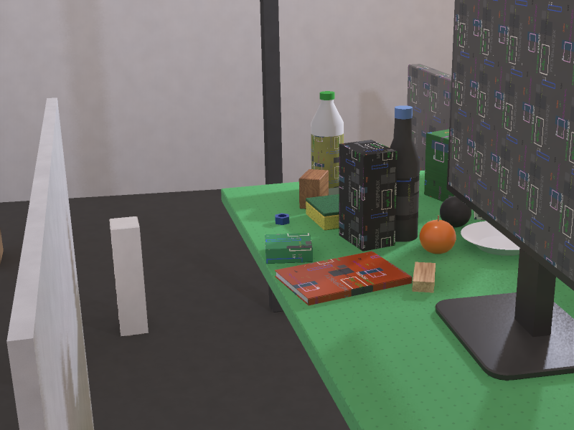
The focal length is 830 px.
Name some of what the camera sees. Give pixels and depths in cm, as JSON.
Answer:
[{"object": "box", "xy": [288, 248], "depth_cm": 135.3}, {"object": "book", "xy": [341, 277], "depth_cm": 127.1}]

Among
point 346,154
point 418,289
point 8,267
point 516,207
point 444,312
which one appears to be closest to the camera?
point 516,207

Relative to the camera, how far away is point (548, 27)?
0.95 metres

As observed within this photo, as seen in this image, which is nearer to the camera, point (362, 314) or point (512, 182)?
point (512, 182)

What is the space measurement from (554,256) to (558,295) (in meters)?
0.26

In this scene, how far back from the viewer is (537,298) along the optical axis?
1.06m

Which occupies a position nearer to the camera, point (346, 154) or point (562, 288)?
point (562, 288)

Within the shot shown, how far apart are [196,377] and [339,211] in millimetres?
1576

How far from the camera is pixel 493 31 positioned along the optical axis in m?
1.10

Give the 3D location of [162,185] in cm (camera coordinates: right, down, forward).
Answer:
(-74.0, -17.3, 493.2)

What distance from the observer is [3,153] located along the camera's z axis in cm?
474.3

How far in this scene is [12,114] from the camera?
4680 millimetres

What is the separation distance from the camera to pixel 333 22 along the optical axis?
4766 mm

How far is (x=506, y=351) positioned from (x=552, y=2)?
0.42 metres

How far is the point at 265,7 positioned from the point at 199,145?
200.2cm

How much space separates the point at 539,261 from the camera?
1019mm

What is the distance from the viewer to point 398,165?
55.10 inches

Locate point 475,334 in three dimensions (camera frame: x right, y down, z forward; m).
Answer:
(0.247, 0.156, 1.087)
